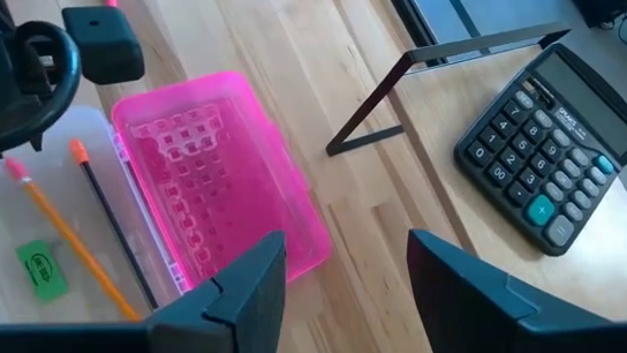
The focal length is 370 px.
Work out how far the pink lid near (x=224, y=170) is from the camera's viewpoint.
Answer: 38.1 cm
how far pixel (x=155, y=268) from the pink lid near (x=224, y=170)
Answer: 11.4 cm
Say whether pixel (x=626, y=14) is located less than 100 cm from the camera that shot this.
Answer: no
